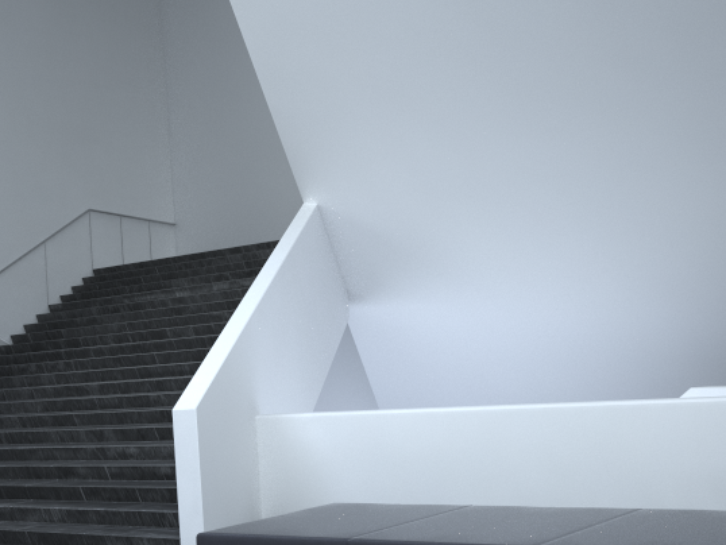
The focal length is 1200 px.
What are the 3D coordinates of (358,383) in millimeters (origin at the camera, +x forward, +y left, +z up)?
(22000, 98, -2029)

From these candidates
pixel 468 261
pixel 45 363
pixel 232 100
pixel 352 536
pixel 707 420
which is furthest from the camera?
pixel 232 100

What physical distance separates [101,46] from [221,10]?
9.28 ft

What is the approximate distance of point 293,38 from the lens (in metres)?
13.4

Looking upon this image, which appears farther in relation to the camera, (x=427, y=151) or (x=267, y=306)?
(x=427, y=151)

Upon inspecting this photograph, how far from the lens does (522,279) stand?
15207 millimetres

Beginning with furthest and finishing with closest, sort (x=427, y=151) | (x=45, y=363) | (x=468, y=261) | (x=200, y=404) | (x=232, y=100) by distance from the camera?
(x=232, y=100) → (x=45, y=363) → (x=468, y=261) → (x=427, y=151) → (x=200, y=404)

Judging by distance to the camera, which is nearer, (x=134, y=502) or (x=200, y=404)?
(x=200, y=404)

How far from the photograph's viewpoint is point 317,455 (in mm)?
11694

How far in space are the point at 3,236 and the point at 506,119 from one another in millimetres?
9561

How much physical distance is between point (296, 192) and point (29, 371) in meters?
7.49

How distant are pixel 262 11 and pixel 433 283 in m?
4.78

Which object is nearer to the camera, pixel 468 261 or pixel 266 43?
pixel 266 43

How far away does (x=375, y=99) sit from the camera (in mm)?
13630

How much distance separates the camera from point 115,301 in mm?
19065

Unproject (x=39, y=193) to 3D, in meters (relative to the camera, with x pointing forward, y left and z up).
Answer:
(20.04, 5.52, 1.35)

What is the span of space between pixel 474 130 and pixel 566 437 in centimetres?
426

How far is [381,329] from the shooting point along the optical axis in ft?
59.4

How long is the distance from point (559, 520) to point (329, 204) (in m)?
9.27

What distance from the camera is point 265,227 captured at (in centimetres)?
2331

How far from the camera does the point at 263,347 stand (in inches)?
500

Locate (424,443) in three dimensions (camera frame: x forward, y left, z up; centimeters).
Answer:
(1100, -55, -155)

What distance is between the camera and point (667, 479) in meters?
9.73
